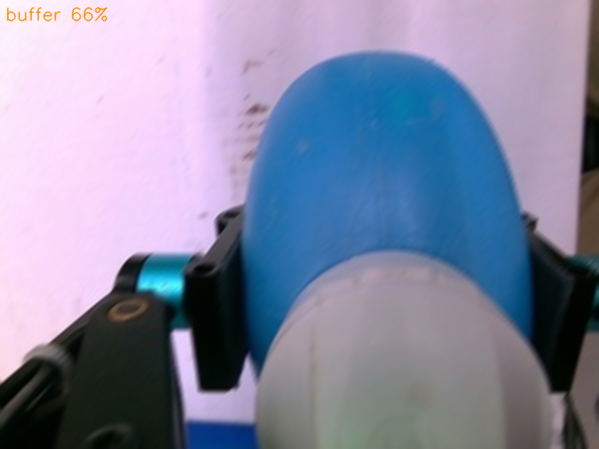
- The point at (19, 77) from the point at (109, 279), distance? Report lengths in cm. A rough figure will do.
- Roughly 18 centimeters.
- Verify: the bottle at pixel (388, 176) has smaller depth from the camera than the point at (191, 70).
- Yep
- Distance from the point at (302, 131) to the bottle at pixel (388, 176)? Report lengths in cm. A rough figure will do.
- Close to 2 centimeters.
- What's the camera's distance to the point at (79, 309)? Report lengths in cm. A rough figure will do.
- The depth is 37 centimeters.
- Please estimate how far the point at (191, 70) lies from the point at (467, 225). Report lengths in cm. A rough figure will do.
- Roughly 29 centimeters.
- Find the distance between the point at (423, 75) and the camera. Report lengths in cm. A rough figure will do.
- It's 10 centimeters away.
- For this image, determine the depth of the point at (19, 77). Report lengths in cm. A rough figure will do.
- I'd estimate 35 centimeters.
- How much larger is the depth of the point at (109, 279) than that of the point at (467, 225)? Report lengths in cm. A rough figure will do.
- Roughly 28 centimeters.
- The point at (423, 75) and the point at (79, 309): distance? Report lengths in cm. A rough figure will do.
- About 37 centimeters.
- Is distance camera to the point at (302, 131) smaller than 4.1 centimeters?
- Nope
